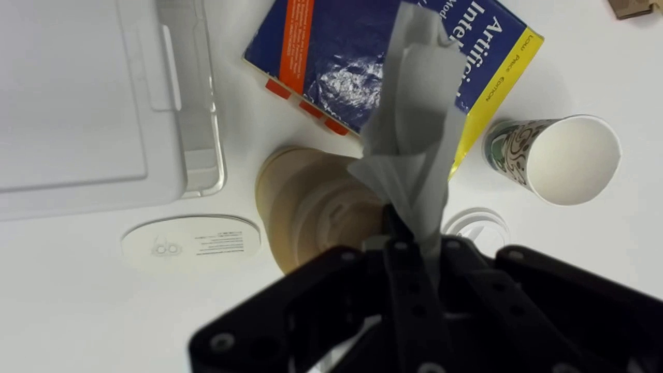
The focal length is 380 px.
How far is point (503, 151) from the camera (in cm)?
38.8
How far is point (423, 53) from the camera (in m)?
0.144
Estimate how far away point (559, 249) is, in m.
0.487
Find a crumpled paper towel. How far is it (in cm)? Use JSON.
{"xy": [414, 109], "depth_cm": 14.6}
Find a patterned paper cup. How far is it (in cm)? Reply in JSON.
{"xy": [574, 161], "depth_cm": 35.5}
